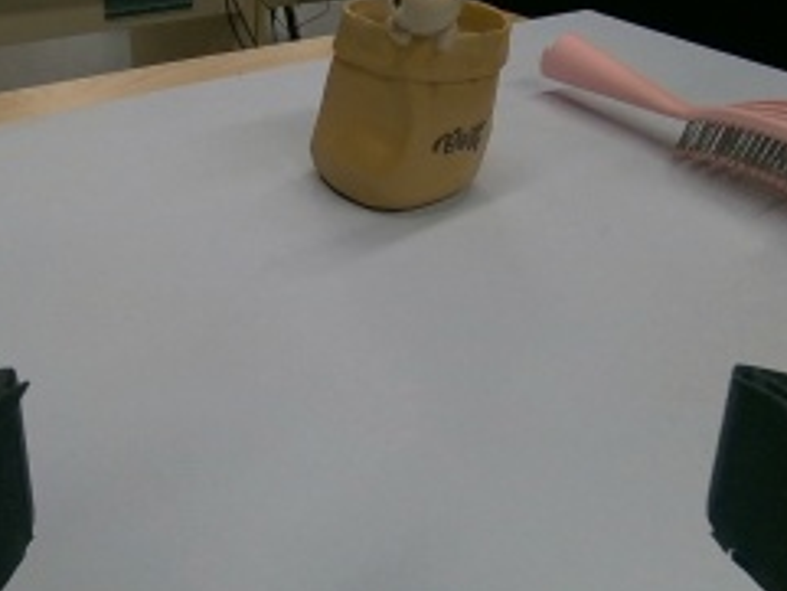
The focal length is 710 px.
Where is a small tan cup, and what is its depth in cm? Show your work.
Location: (403, 128)
Edge pixels: (328, 83), (490, 119)
Apparent size = √((490 - 328)² + (119 - 83)²) = 166 px
Physical size ≈ 7.5 cm
Depth = focal length · physical size / apparent size = 710 · 7.5 / 166 = 32.1 cm
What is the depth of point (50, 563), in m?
0.175
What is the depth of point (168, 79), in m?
0.492
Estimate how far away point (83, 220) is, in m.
0.303
